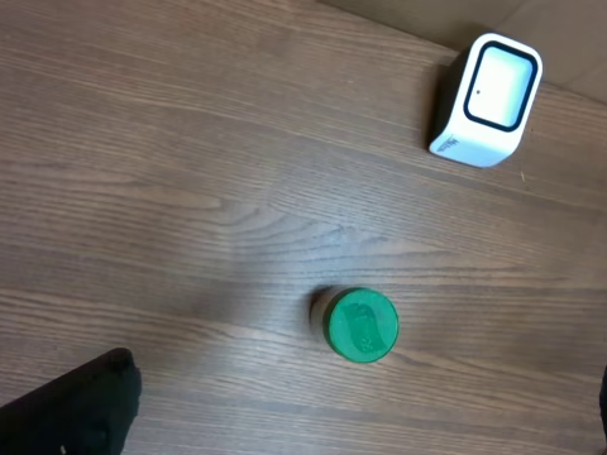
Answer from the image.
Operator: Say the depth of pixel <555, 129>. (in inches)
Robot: 20.7 inches
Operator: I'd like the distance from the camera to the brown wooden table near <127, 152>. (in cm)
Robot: 42.9 centimeters
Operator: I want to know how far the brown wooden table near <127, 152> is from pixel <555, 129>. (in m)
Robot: 0.530 meters
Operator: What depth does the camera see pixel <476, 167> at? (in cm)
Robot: 49.7 centimeters
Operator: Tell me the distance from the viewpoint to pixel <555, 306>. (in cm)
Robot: 49.6 centimeters
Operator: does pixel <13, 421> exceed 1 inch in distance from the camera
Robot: Yes
